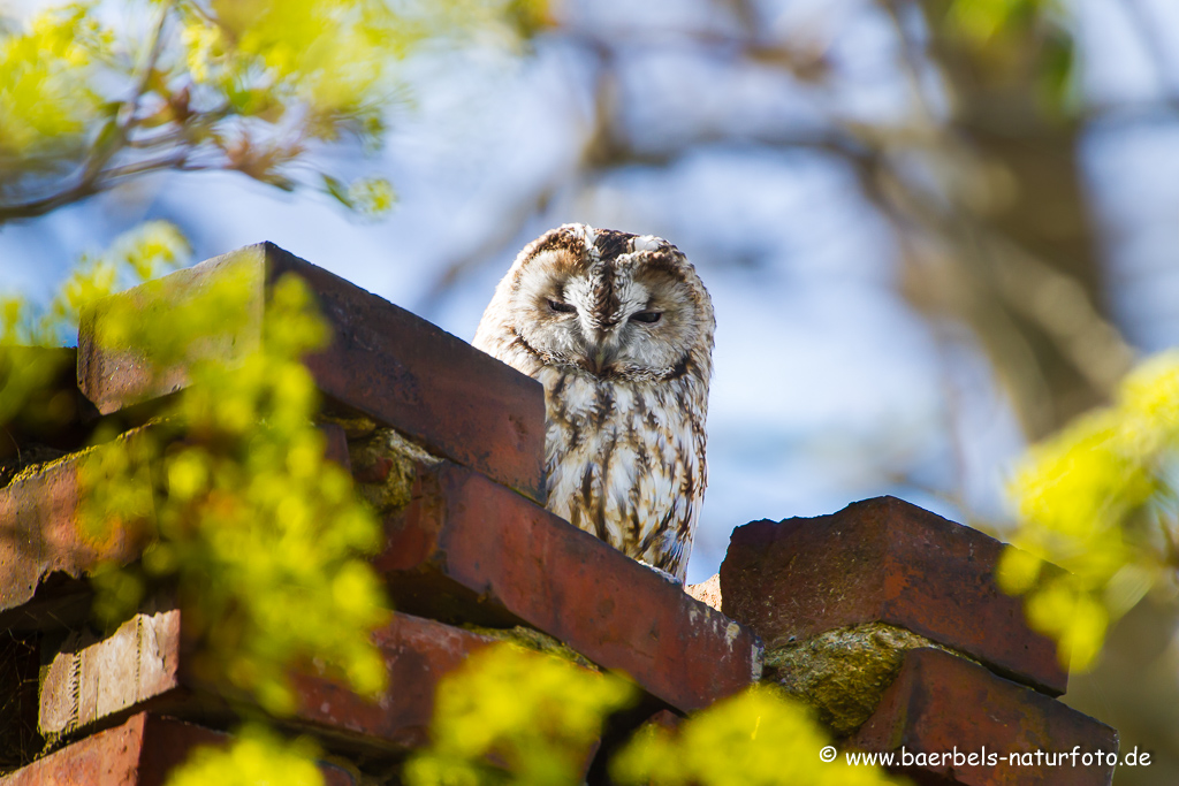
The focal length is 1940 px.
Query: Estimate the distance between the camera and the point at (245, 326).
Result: The point at (245, 326) sits about 97.4 cm away.
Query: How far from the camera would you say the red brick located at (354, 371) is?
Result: The depth is 103.5 cm.
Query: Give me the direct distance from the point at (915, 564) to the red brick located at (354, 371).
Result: Roughly 39.4 cm in a straight line.
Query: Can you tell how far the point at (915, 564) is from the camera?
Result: Somewhere near 121.6 cm.
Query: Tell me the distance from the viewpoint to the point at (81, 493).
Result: I'd estimate 99.9 cm.
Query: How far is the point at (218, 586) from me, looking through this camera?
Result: It's roughly 92.9 cm from the lens.
